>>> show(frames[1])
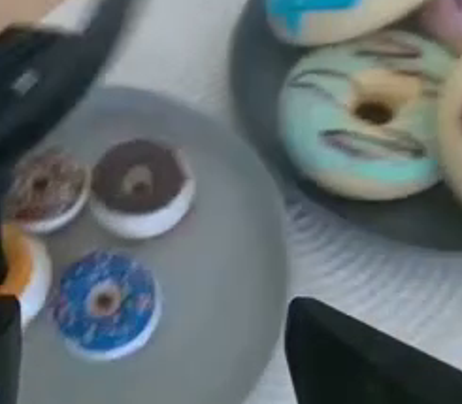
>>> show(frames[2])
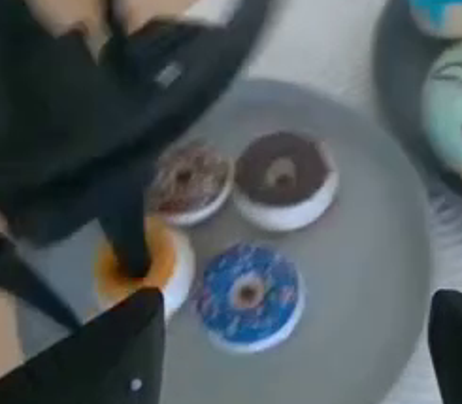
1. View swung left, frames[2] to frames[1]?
no
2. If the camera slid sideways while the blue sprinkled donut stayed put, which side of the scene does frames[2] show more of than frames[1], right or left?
left
